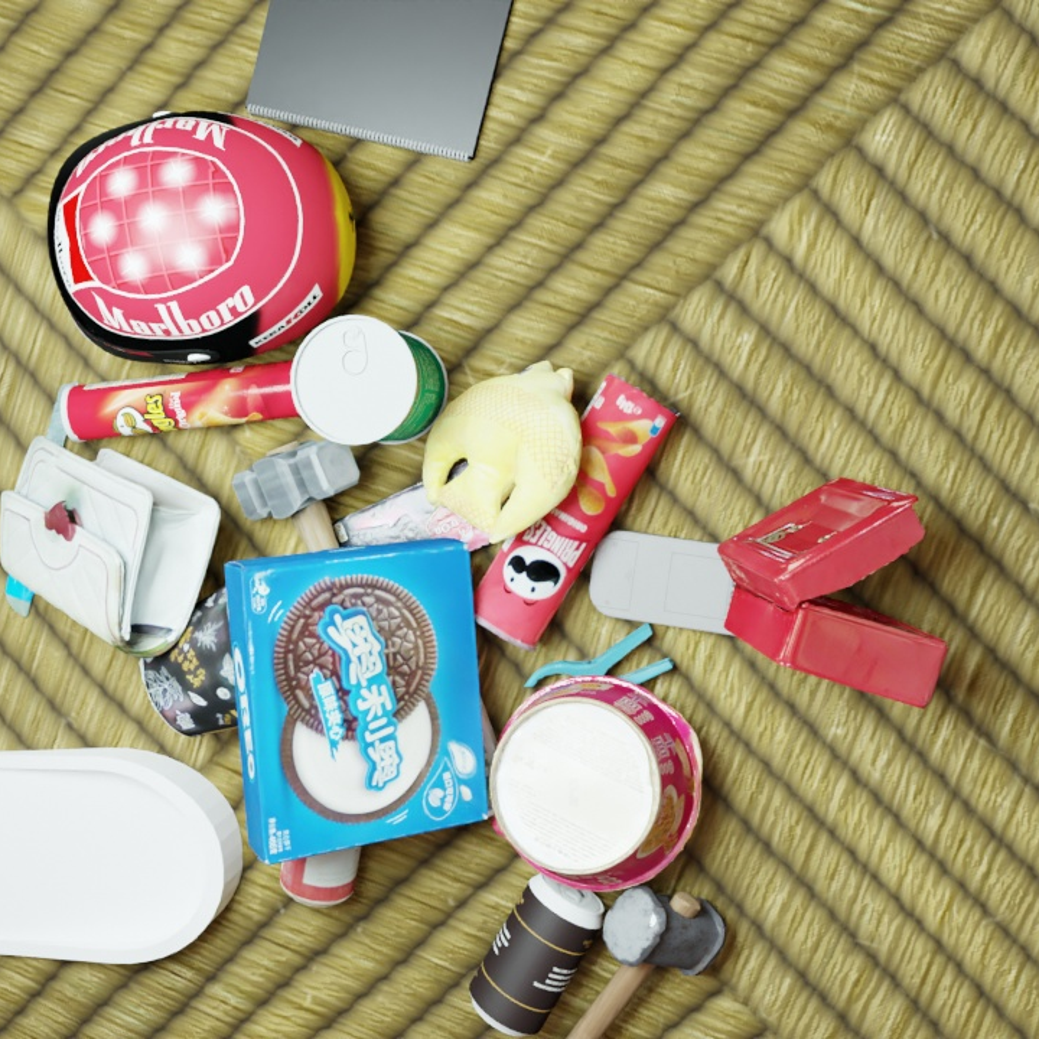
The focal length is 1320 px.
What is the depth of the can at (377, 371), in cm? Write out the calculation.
Edge pixels: (289, 379), (447, 379)
Physical size across the line of sight ≈ 13.0 cm
Size in the image = 447 - 289 = 158 px
Distance = focal length × physical size / size in the image = 1320 × 13.0 / 158 = 108.6 cm
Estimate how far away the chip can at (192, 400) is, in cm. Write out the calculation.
Edge pixels: (61, 415), (292, 389)
Physical size across the line of sight ≈ 20.5 cm
Size in the image = √((292 - 61)² + (415 - 389)²) = 232 px
Distance = focal length × physical size / size in the image = 1320 × 20.5 / 232 = 116.6 cm
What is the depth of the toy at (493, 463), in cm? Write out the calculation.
Edge pixels: (502, 375), (502, 542)
Physical size across the line of sight ≈ 13.7 cm
Size in the image = 542 - 375 = 167 px
Distance = focal length × physical size / size in the image = 1320 × 13.7 / 167 = 108.3 cm
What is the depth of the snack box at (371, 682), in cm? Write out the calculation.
Edge pixels: (342, 548), (369, 845)
Physical size across the line of sight ≈ 24.1 cm
Size in the image = √((369 - 342)² + (845 - 548)²) = 298 px
Distance = focal length × physical size / size in the image = 1320 × 24.1 / 298 = 106.8 cm
